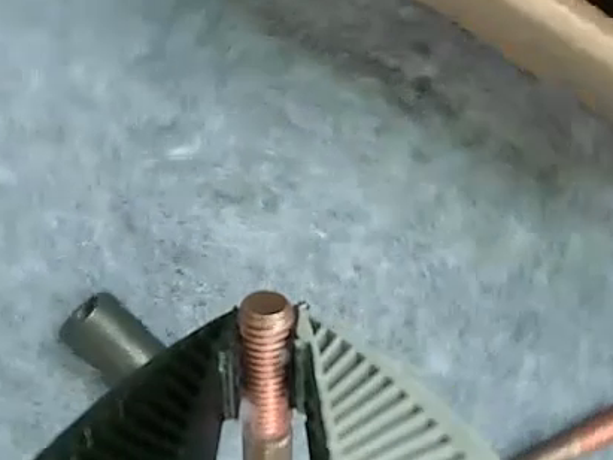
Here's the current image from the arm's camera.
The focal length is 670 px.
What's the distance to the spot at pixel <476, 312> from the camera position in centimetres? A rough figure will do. 20cm
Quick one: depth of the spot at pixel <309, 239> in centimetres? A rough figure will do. 19cm
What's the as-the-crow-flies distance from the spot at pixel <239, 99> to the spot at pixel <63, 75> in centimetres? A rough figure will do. 5cm
